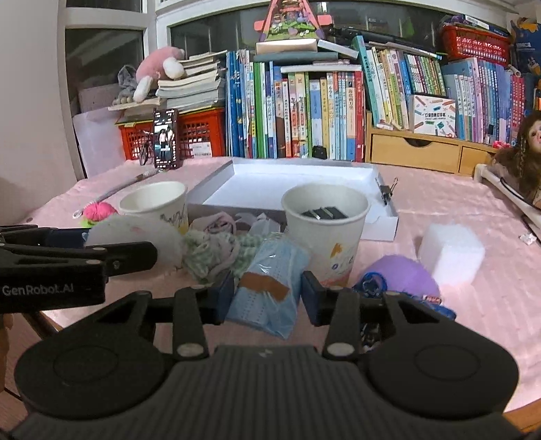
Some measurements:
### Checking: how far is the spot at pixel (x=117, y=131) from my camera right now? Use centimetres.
It's 71.3 centimetres away.

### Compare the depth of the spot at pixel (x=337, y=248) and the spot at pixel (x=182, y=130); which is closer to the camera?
Pretty sure it's the spot at pixel (x=337, y=248).

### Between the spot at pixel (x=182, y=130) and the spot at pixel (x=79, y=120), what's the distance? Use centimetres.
Around 33.7 centimetres.

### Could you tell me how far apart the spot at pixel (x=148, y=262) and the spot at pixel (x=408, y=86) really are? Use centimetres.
roughly 69.3 centimetres

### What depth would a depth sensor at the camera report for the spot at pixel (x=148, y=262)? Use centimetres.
It's roughly 14.8 centimetres from the lens.

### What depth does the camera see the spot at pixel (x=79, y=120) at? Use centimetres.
I'd say 56.7 centimetres.

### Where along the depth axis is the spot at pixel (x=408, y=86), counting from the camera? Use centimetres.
Roughly 53.5 centimetres.

